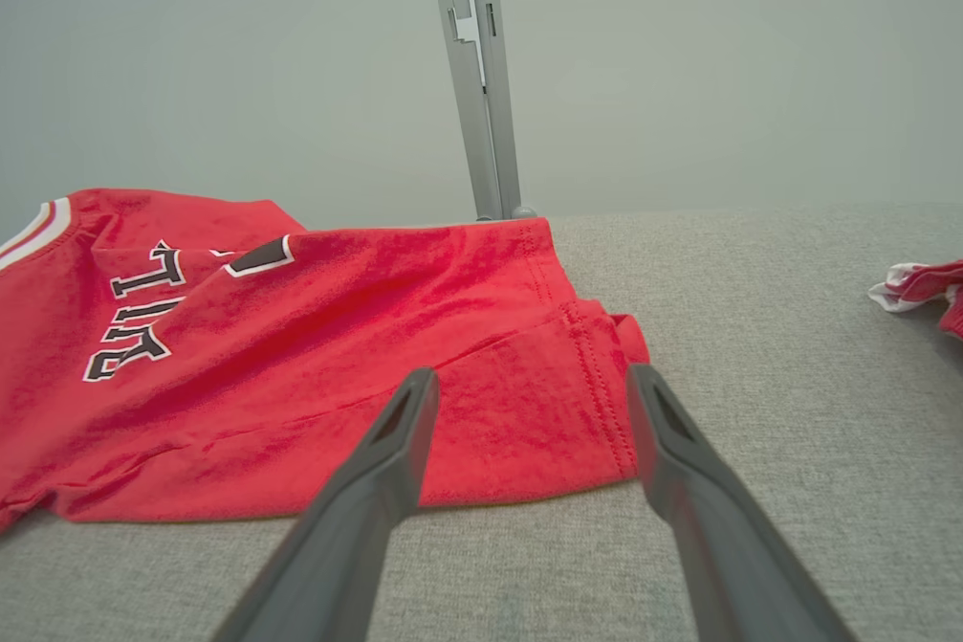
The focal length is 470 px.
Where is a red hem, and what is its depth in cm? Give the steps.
Position in the image: (592, 382)
Edge pixels: (571, 304), (629, 477)
Size in the image = √((629 − 571)² + (477 − 304)²) = 182 px
True size ≈ 7.2 cm
Distance from the camera = focal length × true size ÷ size in the image = 470 × 7.2 ÷ 182 = 18.6 cm
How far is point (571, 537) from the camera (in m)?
0.163
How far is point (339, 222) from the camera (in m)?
0.758
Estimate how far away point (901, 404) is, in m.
0.193
